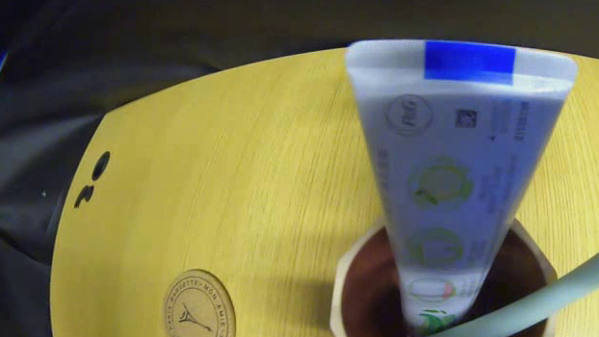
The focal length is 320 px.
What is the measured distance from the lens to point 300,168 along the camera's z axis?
0.260m

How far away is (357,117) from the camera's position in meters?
0.264

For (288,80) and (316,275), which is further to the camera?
(288,80)

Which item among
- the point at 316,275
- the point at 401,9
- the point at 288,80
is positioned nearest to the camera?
the point at 316,275

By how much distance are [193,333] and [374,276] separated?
202 millimetres

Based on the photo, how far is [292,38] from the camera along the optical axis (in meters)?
0.317

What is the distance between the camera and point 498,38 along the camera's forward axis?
0.233 meters

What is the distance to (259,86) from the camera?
13.91 inches

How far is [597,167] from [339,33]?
0.921 feet

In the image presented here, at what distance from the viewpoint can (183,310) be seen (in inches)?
9.47

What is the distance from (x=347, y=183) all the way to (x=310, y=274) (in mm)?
82

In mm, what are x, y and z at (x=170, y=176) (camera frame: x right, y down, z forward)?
(-151, 4, 336)

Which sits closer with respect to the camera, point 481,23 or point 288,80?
point 481,23

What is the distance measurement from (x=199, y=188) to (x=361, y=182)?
168 millimetres

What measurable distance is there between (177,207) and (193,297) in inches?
4.12

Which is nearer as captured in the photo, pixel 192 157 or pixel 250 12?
pixel 250 12

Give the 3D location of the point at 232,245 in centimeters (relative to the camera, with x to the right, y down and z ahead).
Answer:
(-5.9, 6.8, 25.0)

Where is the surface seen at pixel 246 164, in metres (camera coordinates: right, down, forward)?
(-0.051, -0.006, 0.291)

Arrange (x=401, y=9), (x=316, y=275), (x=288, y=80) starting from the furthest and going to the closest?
(x=288, y=80) > (x=401, y=9) > (x=316, y=275)

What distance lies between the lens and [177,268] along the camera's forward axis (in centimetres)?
26.6

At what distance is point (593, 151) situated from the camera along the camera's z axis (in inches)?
6.20

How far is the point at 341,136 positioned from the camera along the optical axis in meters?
0.260

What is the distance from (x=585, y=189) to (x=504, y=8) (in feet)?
0.618
